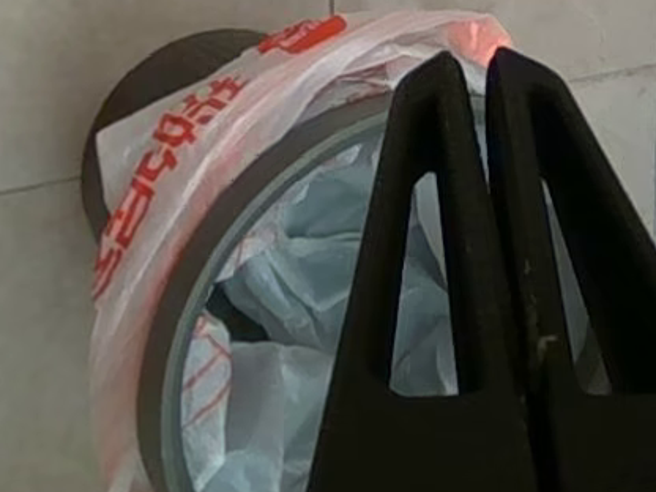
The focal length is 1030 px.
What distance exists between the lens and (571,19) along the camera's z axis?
0.80 m

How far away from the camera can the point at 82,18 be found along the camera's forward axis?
0.66m

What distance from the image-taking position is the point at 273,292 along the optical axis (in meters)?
0.58

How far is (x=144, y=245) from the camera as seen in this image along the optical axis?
0.41 meters

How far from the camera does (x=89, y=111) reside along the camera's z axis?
0.68 m

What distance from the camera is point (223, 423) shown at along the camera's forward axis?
49.1 cm

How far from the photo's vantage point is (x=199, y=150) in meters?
0.41

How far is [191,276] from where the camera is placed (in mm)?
404

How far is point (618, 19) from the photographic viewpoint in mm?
816
